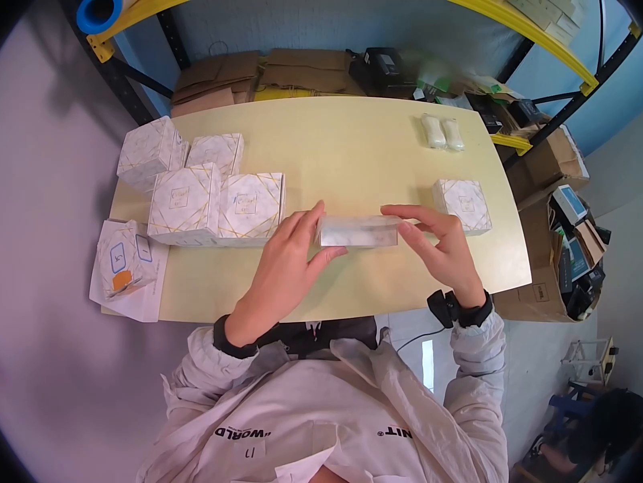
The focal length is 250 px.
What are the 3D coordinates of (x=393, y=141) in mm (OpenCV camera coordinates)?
(157, -218, 493)

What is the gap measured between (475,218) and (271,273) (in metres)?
0.388

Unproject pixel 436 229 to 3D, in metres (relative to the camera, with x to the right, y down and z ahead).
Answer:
(0.145, -0.015, 0.287)

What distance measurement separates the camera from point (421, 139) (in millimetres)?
495

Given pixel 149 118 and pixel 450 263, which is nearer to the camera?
pixel 450 263

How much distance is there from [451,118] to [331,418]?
2.197ft

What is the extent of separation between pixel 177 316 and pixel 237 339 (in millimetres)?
191

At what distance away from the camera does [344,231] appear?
32.1 cm

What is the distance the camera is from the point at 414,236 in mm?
269

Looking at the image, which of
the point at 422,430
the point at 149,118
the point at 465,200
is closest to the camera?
the point at 422,430

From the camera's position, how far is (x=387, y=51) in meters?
0.590

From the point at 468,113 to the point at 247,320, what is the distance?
72.7 cm

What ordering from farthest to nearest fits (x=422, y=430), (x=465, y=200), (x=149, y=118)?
(x=149, y=118) → (x=465, y=200) → (x=422, y=430)

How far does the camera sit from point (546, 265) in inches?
27.92

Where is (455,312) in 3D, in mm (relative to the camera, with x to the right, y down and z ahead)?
(204, 109, 326)

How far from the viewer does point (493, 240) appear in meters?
0.444

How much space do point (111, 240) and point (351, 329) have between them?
0.567 m

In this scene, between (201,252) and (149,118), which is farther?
(149,118)

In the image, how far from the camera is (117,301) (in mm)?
339

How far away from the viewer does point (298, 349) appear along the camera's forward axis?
53.8 centimetres

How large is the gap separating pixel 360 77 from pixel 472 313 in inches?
29.92

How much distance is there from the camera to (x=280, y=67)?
2.298 feet

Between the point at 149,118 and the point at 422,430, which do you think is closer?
the point at 422,430
